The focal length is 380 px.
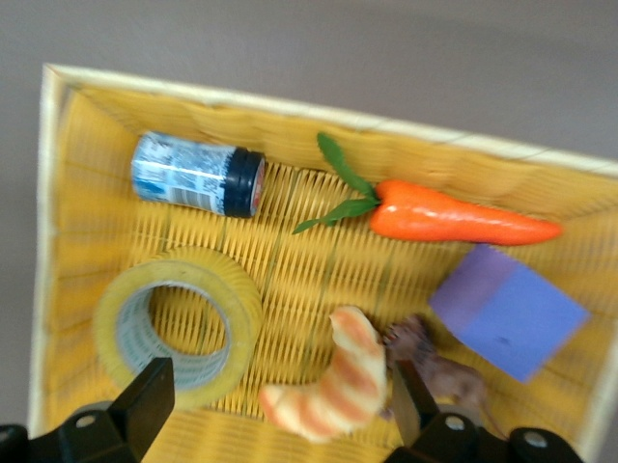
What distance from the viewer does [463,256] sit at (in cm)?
29.2

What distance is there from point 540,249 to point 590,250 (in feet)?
0.106

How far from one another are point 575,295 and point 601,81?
158mm

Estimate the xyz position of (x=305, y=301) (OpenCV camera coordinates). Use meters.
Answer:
(-0.005, 0.056, 0.305)

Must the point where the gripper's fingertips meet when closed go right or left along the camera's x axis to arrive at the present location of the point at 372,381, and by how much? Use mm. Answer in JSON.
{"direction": "right", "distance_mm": 56}

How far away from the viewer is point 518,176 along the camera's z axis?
0.771 ft

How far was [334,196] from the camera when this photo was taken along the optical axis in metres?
0.289

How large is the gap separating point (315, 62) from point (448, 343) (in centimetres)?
24.3

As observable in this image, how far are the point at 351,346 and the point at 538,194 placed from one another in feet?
0.557

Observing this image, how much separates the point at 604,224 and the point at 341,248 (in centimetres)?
18.4

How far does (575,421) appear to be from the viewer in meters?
0.252

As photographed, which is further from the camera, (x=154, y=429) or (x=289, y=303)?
(x=289, y=303)

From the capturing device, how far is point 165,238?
30.1 cm

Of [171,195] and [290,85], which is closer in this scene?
[171,195]

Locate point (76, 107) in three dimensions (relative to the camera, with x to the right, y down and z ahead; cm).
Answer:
(-14.8, -7.9, 23.3)

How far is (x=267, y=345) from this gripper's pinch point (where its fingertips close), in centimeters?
15.5

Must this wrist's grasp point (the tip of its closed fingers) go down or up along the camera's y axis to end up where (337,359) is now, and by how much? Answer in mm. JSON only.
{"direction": "down", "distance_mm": 37}

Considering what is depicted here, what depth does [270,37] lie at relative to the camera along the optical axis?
274mm

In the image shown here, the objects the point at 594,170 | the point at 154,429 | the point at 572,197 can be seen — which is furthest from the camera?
the point at 572,197

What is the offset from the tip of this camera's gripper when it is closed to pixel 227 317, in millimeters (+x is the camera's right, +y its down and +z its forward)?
(-47, -1, 94)

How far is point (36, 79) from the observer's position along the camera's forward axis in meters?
0.286

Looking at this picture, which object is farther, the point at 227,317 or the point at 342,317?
the point at 342,317

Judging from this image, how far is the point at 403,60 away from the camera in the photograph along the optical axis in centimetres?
27.4

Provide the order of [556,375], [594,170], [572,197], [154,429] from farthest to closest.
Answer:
1. [556,375]
2. [572,197]
3. [594,170]
4. [154,429]

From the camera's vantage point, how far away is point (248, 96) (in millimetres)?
219

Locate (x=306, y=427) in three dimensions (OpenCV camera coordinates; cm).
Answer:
(-0.4, 15.0, 28.6)
